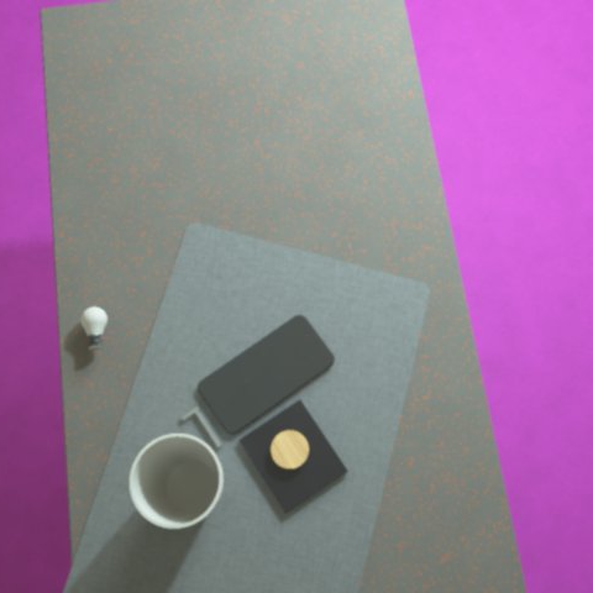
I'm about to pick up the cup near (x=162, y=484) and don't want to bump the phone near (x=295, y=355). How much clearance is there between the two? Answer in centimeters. 4 centimetres
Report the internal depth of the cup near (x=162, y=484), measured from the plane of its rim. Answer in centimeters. 13 centimetres
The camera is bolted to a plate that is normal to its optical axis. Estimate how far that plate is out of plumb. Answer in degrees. 74 deg
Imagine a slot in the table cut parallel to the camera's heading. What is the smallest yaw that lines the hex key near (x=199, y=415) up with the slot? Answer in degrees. 37 deg
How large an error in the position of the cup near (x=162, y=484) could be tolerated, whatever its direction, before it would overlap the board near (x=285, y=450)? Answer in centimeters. 4 centimetres
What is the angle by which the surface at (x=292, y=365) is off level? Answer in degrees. 0 deg
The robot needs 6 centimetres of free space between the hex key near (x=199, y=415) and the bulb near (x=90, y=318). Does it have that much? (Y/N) Y
